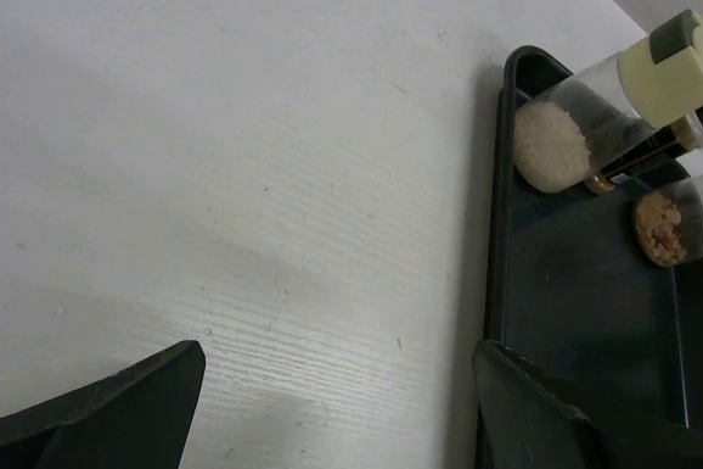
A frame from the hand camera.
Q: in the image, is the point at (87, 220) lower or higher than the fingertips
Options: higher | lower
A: higher
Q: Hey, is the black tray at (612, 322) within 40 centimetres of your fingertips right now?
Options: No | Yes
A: Yes
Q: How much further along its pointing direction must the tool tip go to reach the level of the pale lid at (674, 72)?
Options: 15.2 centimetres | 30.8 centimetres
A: 15.2 centimetres
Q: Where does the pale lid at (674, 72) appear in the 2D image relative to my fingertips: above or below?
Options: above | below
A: above
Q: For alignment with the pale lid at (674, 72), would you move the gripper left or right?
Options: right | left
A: right
